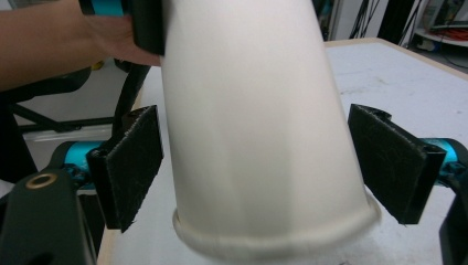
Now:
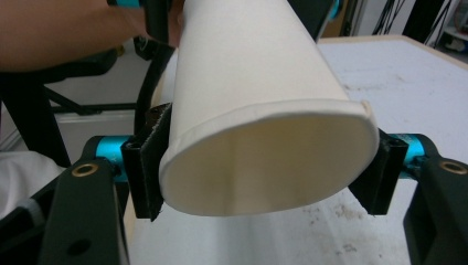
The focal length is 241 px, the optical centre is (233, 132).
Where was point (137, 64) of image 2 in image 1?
[116, 77]
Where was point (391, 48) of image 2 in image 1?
[369, 50]
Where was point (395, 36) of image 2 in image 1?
[372, 39]
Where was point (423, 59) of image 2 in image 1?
[400, 60]
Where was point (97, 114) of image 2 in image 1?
[77, 130]
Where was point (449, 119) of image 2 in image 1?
[432, 119]
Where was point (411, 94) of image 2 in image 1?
[393, 95]
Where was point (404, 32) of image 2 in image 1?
[379, 35]
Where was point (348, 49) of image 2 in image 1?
[328, 53]
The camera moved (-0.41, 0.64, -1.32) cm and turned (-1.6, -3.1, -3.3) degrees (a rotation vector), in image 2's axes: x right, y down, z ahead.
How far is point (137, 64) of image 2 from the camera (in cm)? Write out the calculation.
In image 1: (116, 77)
Lens distortion: small
With the camera's turn undone = (116, 77) rotated by (1.6, 3.1, 3.3) degrees = (134, 65)
Disparity in x = 134 - 137 = -3 px, too small to triangulate
Depth by eye ≈ 224.1 cm
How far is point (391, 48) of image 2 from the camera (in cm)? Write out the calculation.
In image 1: (369, 50)
Lens distortion: small
With the camera's turn undone = (369, 50) rotated by (1.6, 3.1, 3.3) degrees = (393, 48)
Disparity in x = 393 - 391 = 2 px, too small to triangulate
Depth by eye ≈ 49.1 cm
